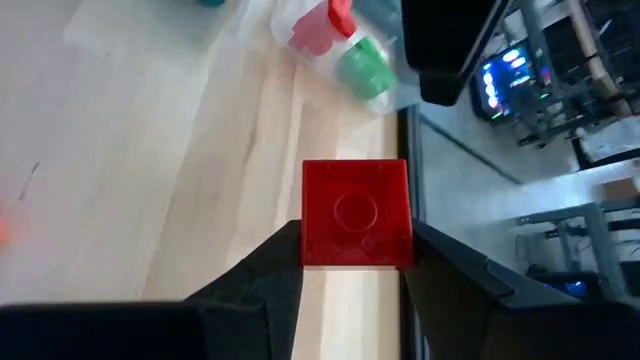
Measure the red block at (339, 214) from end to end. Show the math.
Real size ≈ 3.1 cm
Edge pixels: (302, 214), (409, 214)
Apparent size = 409 − 302 = 107 px
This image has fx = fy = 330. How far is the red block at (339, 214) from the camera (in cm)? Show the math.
Depth = focal length × real size / apparent size = 330 × 3.1 / 107 = 9.6 cm
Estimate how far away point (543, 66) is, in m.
2.722
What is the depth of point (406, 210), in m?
0.095
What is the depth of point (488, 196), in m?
2.641
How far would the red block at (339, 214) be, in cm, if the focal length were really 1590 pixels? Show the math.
Depth = focal length × real size / apparent size = 1590 × 3.1 / 107 = 46.1 cm
